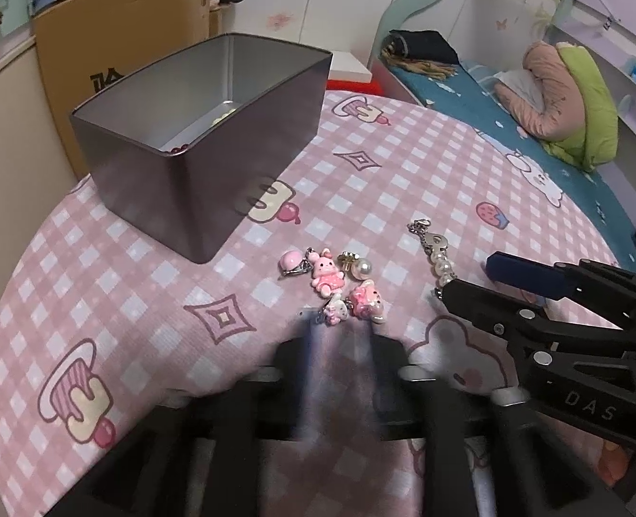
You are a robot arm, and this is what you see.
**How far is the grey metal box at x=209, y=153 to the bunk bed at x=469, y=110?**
They're about 1233 millimetres apart.

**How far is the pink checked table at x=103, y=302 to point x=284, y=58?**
They're about 195 millimetres apart.

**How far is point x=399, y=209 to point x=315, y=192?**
They're about 55 millimetres apart.

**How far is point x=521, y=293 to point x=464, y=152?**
They're about 149 millimetres apart.

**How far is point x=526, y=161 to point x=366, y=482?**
They're about 347 millimetres apart.

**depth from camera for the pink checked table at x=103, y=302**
Estimated at 120 millimetres.

